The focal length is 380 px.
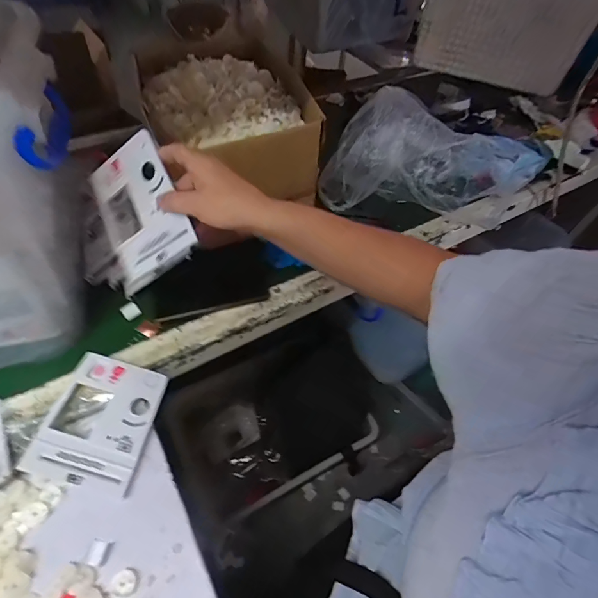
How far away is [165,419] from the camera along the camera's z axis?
94.1 centimetres

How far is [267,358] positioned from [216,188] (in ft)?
2.334

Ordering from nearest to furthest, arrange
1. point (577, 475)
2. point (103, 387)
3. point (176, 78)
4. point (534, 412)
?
1. point (577, 475)
2. point (534, 412)
3. point (103, 387)
4. point (176, 78)

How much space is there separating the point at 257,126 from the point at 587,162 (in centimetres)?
73.3

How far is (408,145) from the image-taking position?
760 millimetres

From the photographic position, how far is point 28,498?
405 millimetres

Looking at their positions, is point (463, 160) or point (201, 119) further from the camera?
point (463, 160)

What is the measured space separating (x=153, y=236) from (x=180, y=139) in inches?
7.61

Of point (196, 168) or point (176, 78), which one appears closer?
point (196, 168)

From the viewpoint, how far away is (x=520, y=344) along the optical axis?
0.254 m

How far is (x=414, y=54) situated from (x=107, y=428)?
1.402 metres

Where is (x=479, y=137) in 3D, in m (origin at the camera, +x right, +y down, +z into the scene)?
(0.342, -0.307, 0.722)

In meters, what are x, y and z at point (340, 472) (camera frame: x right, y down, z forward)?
(0.118, 0.499, 1.091)

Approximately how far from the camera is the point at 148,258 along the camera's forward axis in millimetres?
432

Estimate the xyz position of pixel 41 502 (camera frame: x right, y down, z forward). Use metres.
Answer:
(-0.271, 0.214, 0.401)

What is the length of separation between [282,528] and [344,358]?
477 millimetres

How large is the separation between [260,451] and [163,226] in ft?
2.474

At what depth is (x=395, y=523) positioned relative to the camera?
0.419 metres

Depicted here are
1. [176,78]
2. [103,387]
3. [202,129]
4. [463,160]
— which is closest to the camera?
[103,387]

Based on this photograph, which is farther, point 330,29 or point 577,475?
point 330,29

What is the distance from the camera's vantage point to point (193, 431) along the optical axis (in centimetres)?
96.3

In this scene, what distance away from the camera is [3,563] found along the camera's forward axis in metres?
0.368

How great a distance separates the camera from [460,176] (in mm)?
730
